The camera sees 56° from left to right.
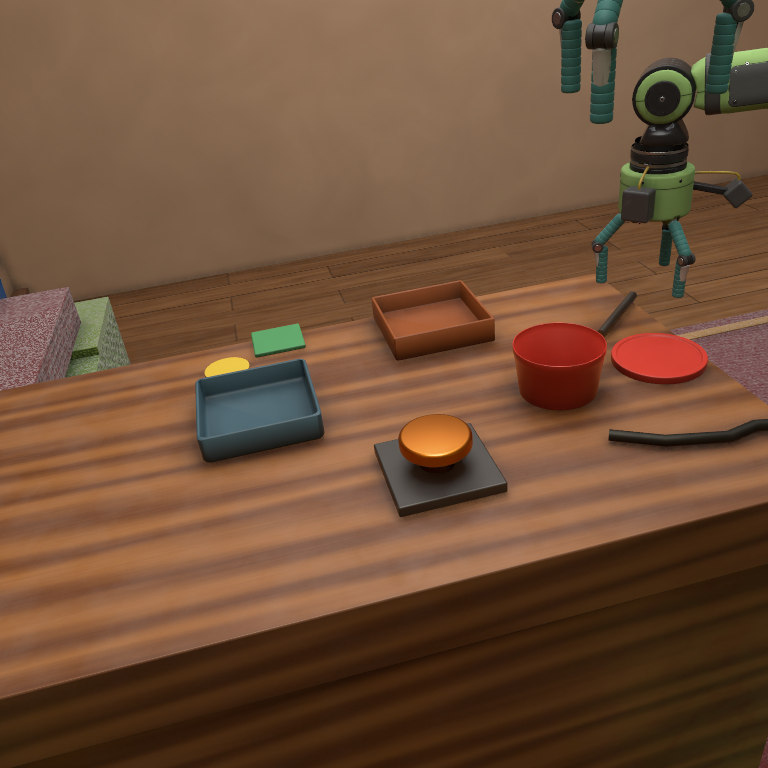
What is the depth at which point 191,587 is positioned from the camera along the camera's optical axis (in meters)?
0.611

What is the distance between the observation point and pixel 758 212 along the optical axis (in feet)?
10.801

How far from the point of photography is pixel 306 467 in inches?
28.97

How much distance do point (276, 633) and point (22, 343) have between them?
42.41 inches

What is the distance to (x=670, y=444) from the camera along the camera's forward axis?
70.0 cm

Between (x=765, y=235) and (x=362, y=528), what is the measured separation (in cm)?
300.5

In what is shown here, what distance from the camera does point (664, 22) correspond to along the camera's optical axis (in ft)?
10.556

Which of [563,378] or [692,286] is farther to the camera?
[692,286]

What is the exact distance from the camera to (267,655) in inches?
22.77

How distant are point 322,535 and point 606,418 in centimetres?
32.0

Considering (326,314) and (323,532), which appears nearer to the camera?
(323,532)

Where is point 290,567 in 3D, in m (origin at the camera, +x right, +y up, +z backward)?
(-0.080, -0.156, -0.619)

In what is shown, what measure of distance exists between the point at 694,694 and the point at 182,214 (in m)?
2.861

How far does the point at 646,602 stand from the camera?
2.213 ft

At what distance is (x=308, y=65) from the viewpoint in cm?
296.8

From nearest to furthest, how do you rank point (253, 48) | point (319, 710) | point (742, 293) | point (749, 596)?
1. point (319, 710)
2. point (749, 596)
3. point (742, 293)
4. point (253, 48)

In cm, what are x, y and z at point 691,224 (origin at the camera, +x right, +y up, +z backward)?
(137.3, 71.2, -325.1)

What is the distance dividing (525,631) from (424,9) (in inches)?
114.07

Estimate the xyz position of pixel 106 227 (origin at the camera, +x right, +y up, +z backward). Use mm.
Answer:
(-1180, 665, -3097)

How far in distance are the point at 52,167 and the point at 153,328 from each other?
2.547 ft

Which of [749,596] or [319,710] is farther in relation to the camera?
[749,596]

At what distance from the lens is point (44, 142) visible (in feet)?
9.458

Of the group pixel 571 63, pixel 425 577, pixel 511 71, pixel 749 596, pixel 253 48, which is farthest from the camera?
pixel 511 71
